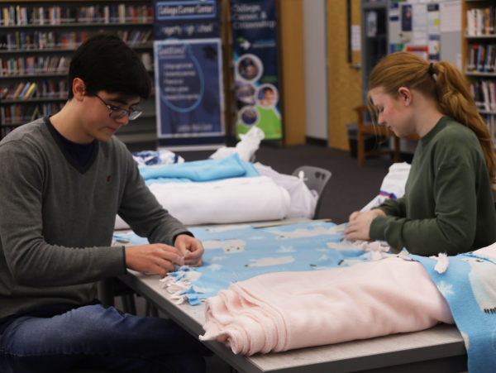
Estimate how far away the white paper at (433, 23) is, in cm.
636.7
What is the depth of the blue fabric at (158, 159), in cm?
311.5
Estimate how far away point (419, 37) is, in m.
6.613
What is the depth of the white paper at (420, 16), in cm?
655.5
